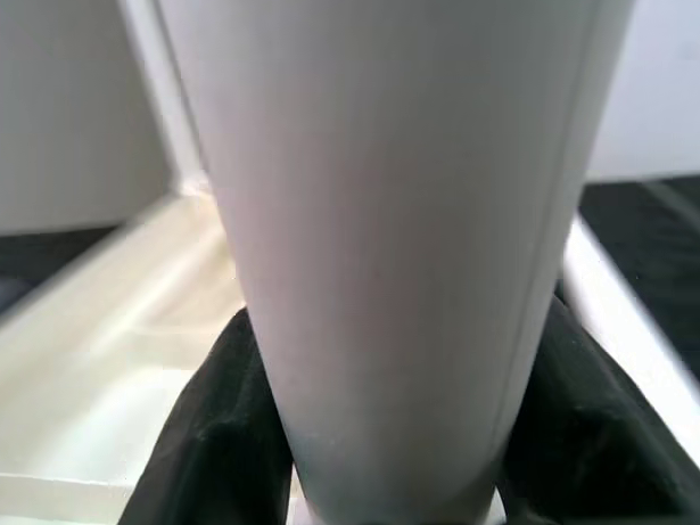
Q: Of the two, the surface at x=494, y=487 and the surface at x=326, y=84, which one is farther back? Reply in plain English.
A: I'd go with the surface at x=494, y=487.
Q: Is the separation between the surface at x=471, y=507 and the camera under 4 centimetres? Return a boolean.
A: False
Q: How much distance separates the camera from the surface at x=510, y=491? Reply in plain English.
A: Somewhere near 6.6 centimetres.
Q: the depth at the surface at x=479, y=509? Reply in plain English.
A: Somewhere near 6.7 centimetres.
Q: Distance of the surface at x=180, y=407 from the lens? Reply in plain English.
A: Estimated at 6.2 centimetres.
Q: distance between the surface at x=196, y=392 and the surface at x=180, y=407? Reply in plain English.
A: About 0.3 centimetres.
